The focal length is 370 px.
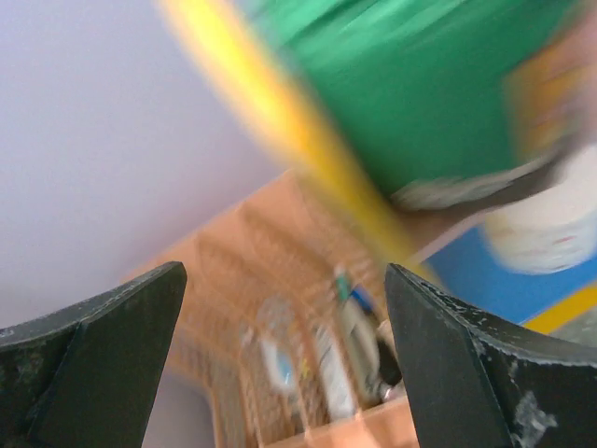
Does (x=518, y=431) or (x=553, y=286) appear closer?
(x=518, y=431)

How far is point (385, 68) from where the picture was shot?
0.359 feet

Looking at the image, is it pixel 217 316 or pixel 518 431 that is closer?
pixel 518 431

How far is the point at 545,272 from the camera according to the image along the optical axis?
367 millimetres

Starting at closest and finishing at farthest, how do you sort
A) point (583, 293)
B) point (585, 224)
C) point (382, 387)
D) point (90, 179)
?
point (585, 224) < point (583, 293) < point (90, 179) < point (382, 387)

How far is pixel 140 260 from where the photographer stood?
587 mm

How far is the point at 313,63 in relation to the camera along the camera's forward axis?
0.12 metres

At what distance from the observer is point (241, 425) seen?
61.5 cm

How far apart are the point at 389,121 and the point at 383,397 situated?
466mm

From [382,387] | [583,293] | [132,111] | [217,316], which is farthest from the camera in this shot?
[217,316]

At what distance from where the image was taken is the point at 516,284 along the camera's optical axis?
15.34 inches

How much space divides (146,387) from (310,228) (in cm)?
45.7

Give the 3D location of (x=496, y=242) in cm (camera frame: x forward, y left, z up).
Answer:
(37.6, -20.7, -1.6)

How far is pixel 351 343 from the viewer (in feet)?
1.81

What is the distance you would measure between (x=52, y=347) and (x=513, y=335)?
9.4 centimetres

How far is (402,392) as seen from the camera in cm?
48.8

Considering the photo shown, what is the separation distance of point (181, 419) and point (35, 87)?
0.55m

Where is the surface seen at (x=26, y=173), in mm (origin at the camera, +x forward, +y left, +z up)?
(422, 317, 62)

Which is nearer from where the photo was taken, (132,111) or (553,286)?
(553,286)

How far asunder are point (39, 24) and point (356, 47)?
1.203ft

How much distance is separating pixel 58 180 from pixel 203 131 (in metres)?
0.19

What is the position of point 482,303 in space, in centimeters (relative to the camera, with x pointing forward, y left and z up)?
(40.0, -20.4, -8.5)

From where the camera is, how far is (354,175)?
155mm
